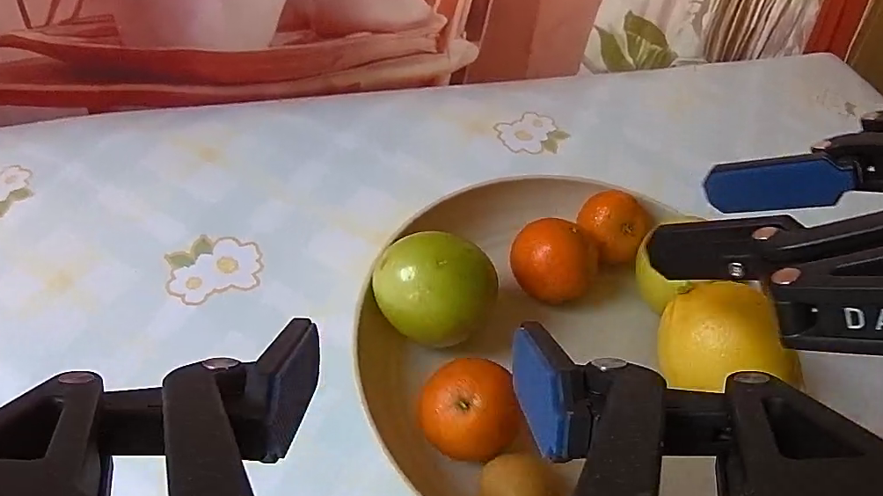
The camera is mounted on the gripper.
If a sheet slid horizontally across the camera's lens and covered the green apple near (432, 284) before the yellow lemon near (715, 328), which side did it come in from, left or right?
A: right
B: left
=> B
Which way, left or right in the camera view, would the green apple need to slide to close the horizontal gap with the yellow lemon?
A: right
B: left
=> A
